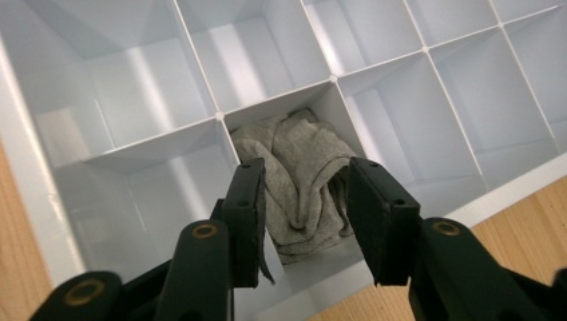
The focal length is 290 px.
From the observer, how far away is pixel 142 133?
0.17m

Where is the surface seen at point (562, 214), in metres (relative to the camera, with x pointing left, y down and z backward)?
(-0.227, 0.044, -0.235)

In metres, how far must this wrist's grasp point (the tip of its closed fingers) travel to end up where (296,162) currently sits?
0.04

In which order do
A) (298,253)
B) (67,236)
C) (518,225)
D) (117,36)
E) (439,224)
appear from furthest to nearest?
(518,225)
(117,36)
(298,253)
(67,236)
(439,224)

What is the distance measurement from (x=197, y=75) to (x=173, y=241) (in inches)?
3.77

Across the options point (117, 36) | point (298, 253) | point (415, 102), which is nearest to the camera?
point (298, 253)

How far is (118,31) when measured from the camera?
0.524ft

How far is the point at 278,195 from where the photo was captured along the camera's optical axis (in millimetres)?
147

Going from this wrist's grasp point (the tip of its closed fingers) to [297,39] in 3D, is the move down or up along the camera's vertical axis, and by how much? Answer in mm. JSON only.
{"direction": "up", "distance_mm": 76}

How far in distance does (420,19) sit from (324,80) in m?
0.14

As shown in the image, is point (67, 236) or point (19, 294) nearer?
point (67, 236)

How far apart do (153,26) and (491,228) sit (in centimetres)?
27.1

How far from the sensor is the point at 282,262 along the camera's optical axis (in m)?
0.14

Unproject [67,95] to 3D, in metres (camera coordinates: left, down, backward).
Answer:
(0.095, -0.029, -0.127)

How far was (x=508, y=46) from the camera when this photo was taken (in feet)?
0.58

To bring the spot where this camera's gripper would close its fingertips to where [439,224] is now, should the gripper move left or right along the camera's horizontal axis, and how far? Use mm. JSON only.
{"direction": "right", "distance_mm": 26}

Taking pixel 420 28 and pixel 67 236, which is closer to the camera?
pixel 67 236

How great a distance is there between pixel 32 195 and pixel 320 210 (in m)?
0.10

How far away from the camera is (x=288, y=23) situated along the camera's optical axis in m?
0.17

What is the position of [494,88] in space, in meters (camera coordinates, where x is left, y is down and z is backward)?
(-0.143, -0.048, -0.195)

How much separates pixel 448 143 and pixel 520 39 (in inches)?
4.69

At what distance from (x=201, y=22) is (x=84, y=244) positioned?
0.474 ft

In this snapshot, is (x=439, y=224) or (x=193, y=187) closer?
(x=439, y=224)

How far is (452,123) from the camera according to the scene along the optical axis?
6.46 inches

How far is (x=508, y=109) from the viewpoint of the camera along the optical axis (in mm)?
192

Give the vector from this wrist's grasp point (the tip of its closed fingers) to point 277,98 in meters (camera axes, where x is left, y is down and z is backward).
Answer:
(0.011, -0.036, -0.027)

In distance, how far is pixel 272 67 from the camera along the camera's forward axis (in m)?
0.20
